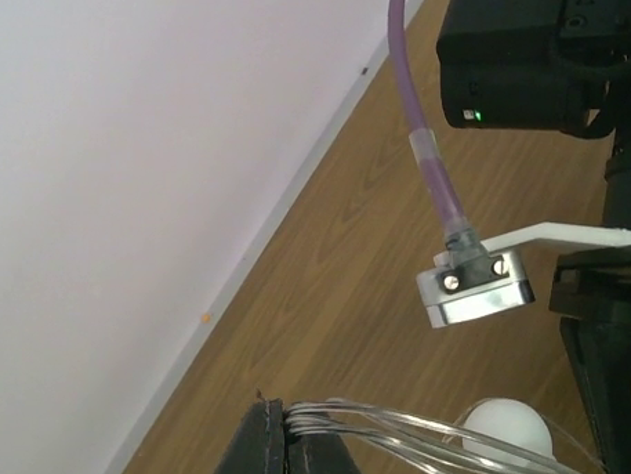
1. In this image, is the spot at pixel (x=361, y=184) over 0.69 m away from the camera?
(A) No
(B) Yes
A
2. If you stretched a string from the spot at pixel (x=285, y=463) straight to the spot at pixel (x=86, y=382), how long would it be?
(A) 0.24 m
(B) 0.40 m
B
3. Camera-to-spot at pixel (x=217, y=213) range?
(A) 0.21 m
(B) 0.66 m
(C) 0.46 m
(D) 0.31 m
C
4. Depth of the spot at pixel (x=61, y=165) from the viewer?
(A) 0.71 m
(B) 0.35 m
B
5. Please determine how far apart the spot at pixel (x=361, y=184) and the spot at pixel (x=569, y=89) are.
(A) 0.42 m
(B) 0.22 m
B
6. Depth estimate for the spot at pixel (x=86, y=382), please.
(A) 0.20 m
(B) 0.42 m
B
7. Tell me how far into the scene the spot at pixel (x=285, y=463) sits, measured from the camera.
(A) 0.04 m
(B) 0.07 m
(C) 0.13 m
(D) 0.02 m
B
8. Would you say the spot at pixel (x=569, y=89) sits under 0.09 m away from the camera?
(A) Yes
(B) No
B
